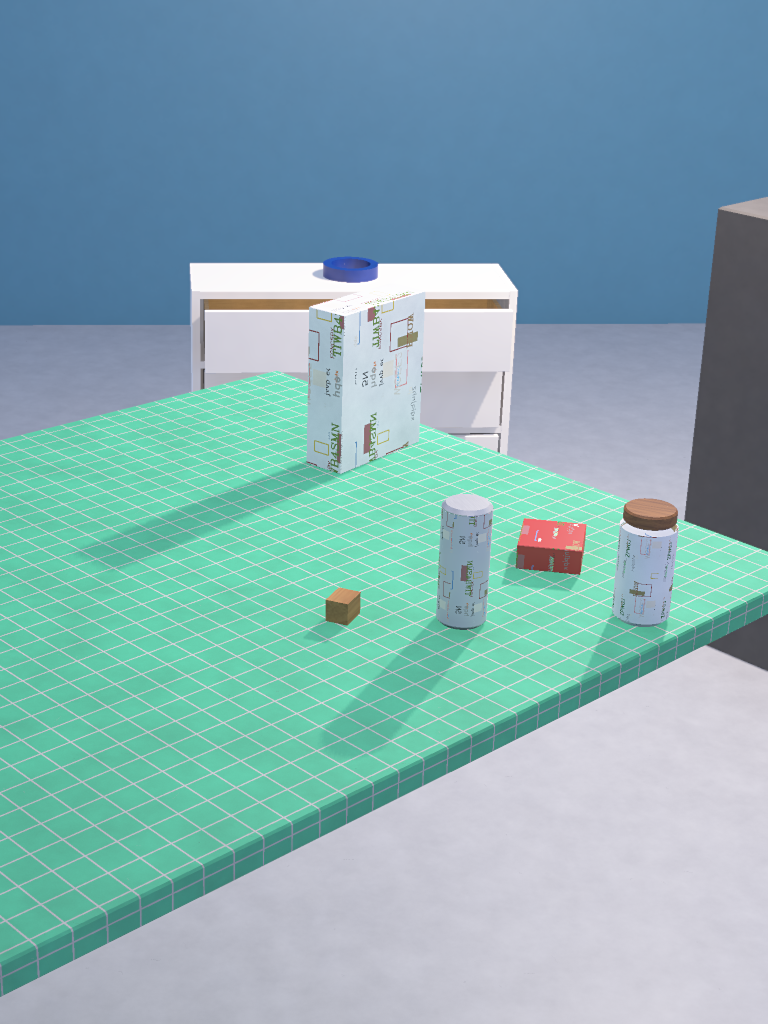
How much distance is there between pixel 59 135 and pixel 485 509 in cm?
370.1

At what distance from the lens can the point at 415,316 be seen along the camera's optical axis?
2202 millimetres

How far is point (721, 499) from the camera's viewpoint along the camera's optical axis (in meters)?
3.281

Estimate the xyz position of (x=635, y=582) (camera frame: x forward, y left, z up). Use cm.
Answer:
(176.4, -26.1, -7.3)

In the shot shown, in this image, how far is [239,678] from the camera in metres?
1.653

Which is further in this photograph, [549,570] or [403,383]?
[403,383]

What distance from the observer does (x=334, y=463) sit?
216.6 centimetres

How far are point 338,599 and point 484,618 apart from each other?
153 mm

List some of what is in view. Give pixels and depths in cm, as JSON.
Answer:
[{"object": "box", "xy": [364, 376], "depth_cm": 215.0}]

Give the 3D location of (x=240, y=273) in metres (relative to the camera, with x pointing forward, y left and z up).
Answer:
(3.272, 0.276, 0.458)

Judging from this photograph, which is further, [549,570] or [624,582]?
[549,570]

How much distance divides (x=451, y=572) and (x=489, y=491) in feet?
1.316

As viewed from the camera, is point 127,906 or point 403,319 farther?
point 403,319

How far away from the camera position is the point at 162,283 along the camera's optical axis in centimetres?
529.2

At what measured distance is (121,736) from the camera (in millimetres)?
1543

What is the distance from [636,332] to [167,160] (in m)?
1.569

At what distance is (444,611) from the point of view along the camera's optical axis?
1763 mm

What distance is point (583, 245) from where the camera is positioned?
5.410m
